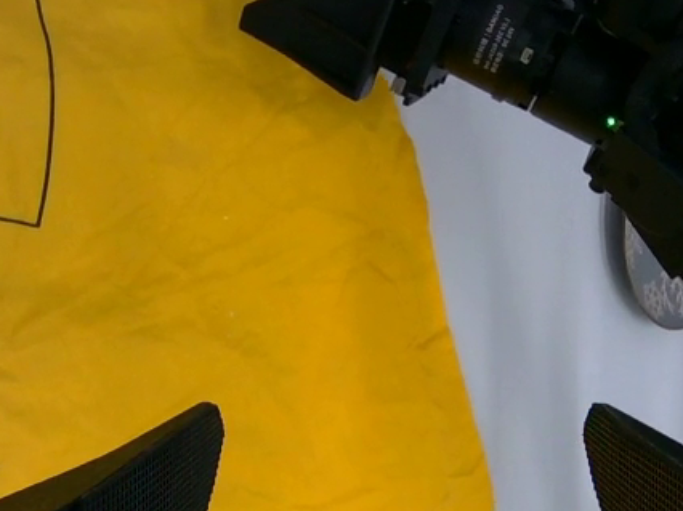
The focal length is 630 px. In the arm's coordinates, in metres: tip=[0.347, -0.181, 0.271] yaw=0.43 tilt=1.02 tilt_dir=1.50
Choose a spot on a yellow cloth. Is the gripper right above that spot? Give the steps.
Yellow cloth: at (223, 249)
Spot straight below the gripper: (122, 361)
Error right in the image ~ 0.057 m
Error up in the image ~ 0.065 m
Image right, in the arm's axes = (cos(yaw), sin(yaw)) = (cos(0.43), sin(0.43)) = (0.909, 0.417)
Image up, in the arm's axes = (-sin(yaw), cos(yaw)) = (-0.417, 0.909)
Move = error right * image right + error up * image up = 0.057 * (0.909, 0.417) + 0.065 * (-0.417, 0.909) = (0.025, 0.083) m
Target = tip + move = (0.347, -0.181) + (0.025, 0.083) = (0.372, -0.098) m
Length of the move = sqrt(0.025**2 + 0.083**2) = 0.087 m
Lined up (within 0.02 m)? 0.087 >= 0.02, so no
